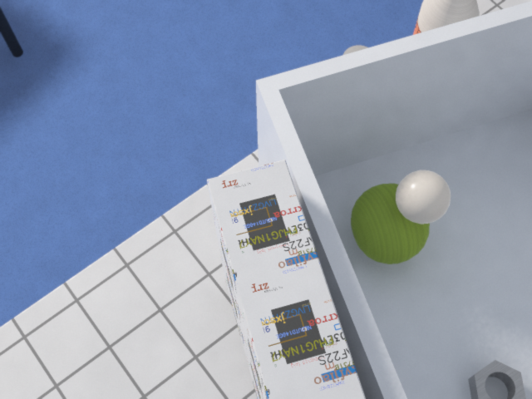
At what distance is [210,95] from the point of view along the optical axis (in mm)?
1744

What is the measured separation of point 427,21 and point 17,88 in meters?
1.366

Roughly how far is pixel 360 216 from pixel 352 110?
9.0 centimetres

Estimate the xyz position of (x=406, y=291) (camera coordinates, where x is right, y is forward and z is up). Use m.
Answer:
(0.125, 0.634, -0.082)

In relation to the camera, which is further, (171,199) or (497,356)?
(171,199)

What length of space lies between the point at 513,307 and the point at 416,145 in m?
0.179

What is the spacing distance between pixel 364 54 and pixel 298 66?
125.8 centimetres

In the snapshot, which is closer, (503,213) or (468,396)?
(468,396)

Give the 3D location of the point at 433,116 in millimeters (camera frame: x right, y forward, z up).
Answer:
(154, 654, 76)

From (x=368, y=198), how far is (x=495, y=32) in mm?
167

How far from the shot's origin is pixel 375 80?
0.561 meters

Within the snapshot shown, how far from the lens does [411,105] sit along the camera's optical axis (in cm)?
61.9

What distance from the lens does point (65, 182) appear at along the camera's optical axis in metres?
1.645

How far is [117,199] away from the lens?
5.332 feet

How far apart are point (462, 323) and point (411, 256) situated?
0.256 ft

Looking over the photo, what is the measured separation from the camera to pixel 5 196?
1630 millimetres

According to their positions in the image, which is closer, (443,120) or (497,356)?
(497,356)

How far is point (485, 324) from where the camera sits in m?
0.620

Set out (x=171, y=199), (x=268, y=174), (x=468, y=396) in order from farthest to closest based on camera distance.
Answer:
(x=171, y=199), (x=468, y=396), (x=268, y=174)

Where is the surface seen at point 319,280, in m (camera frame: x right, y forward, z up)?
(0.033, 0.430, -0.049)

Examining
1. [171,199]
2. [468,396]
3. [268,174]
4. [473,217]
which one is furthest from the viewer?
[171,199]

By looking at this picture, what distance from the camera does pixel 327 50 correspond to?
1799 millimetres

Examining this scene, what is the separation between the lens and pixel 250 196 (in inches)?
17.89
